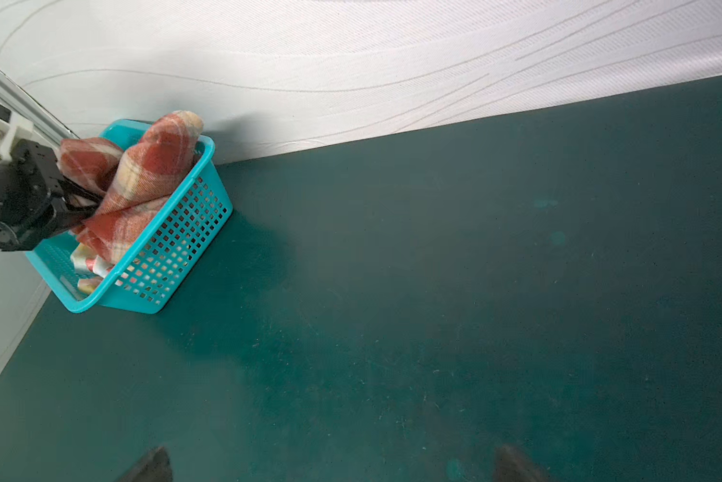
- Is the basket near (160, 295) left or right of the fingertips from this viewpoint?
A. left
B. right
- A
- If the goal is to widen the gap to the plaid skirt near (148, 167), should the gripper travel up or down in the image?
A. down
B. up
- A
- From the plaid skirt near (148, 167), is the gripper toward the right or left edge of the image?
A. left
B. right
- B
